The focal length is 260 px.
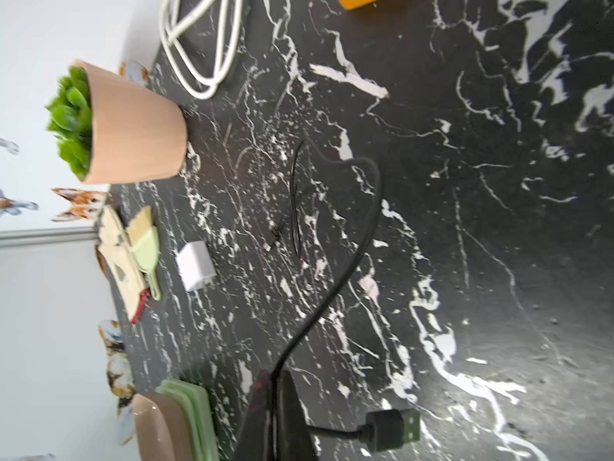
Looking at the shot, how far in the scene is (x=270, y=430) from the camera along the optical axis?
0.06m

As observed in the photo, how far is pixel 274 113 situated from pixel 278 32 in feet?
0.23

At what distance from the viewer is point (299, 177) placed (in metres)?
0.26

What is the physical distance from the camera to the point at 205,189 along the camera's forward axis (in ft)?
1.14

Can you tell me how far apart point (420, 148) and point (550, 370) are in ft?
0.48

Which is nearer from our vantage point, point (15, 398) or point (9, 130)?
point (9, 130)

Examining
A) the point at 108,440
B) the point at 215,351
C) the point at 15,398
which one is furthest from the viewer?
the point at 108,440

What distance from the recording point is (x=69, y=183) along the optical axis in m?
0.55

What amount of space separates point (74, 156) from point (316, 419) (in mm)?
376

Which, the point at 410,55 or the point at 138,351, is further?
the point at 138,351

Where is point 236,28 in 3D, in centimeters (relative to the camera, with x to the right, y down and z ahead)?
(-7.8, -20.6, 27.7)

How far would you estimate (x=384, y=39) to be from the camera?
0.20 meters

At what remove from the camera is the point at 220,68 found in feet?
0.99

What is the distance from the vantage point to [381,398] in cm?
22.5

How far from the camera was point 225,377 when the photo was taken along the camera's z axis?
0.36 metres

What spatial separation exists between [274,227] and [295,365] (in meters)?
0.14

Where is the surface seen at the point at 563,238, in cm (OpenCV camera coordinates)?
(13.9, 0.4, 15.8)
